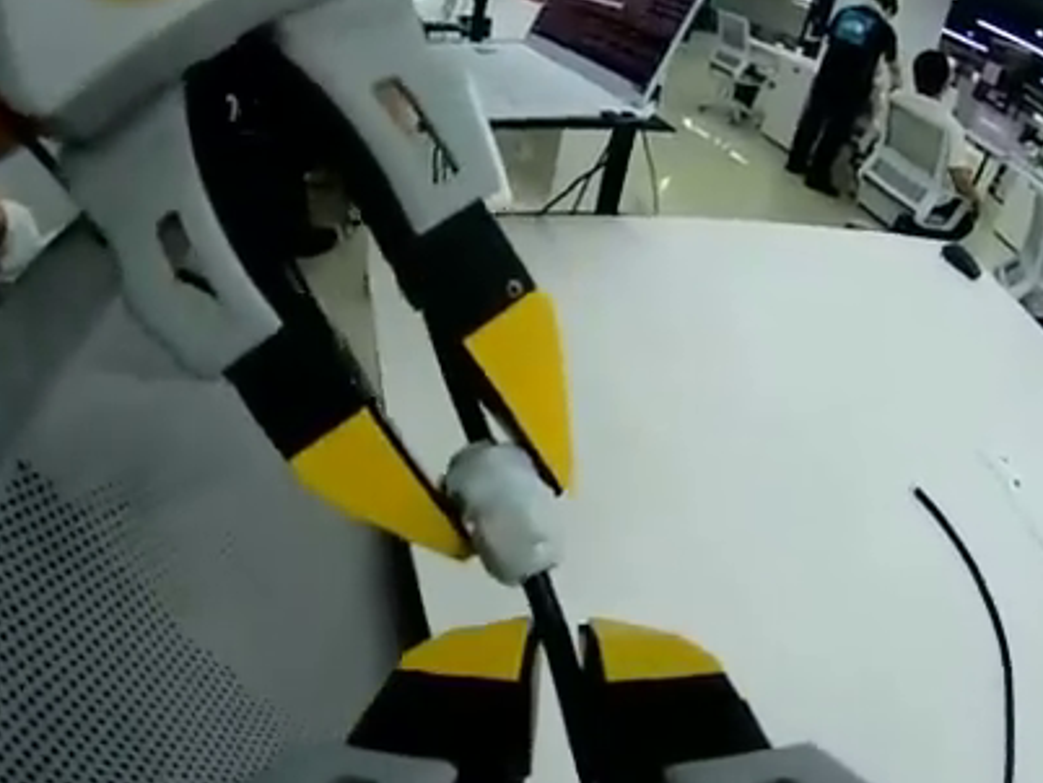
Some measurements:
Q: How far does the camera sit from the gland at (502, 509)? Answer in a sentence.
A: It's roughly 10.8 cm from the lens.
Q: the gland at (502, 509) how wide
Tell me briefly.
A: Approximately 1.9 cm.
